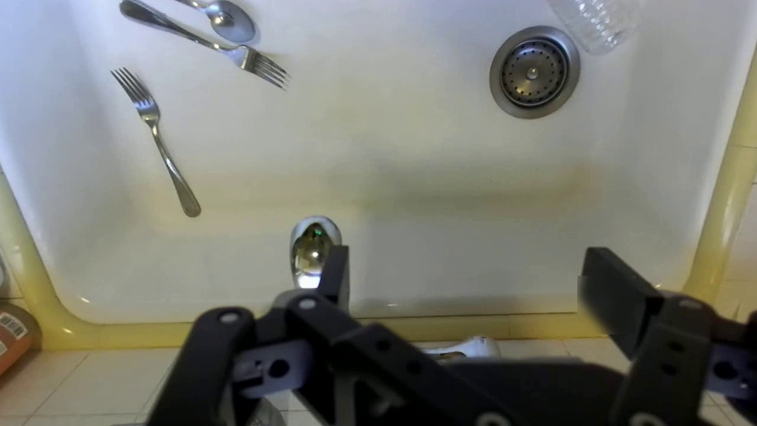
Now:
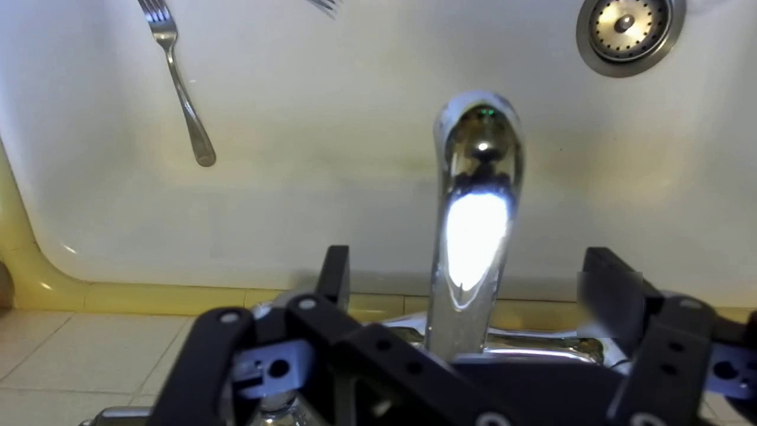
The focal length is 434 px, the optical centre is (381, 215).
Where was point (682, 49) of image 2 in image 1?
[581, 92]
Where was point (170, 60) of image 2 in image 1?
[155, 133]
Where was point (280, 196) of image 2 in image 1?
[257, 237]
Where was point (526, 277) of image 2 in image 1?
[454, 297]
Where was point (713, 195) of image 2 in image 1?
[619, 213]
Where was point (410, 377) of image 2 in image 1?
on the gripper
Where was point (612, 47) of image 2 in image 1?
[525, 93]
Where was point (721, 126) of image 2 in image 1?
[621, 154]
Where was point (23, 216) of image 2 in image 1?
[45, 276]
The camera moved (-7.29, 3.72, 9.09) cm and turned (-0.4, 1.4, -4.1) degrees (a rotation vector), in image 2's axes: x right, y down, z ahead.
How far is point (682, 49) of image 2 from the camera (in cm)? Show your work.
In image 1: (581, 92)
Lens distortion: small
With the camera's turn undone = (581, 92) rotated by (0.4, -1.4, 4.1) degrees = (577, 104)
Shift in x = 577 - 682 = -105 px
Pixels from centre = 577 - 381 = 196 px
Depth = (focal length · move right - pixels from centre · move ahead) / shift = (434 · (-7.29) - 196 · 9.09) / (-105) = (-3163.86 - 1781.64) / (-105) = -4945.5 / (-105) = 47.1 cm
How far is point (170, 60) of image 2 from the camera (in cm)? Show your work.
In image 1: (155, 133)
Lens distortion: small
With the camera's turn undone = (155, 133) rotated by (0.4, -1.4, 4.1) degrees = (148, 112)
Shift in y = 112 - 60 = 52 px
Pixels from centre = 112 - 215 = -103 px
Depth = (focal length · move down - pixels from centre · move ahead) / shift = (434 · 3.72 - (-103) · 9.09) / 52 = (1614.48 - (-936.27)) / 52 = 2550.75 / 52 = 49.1 cm
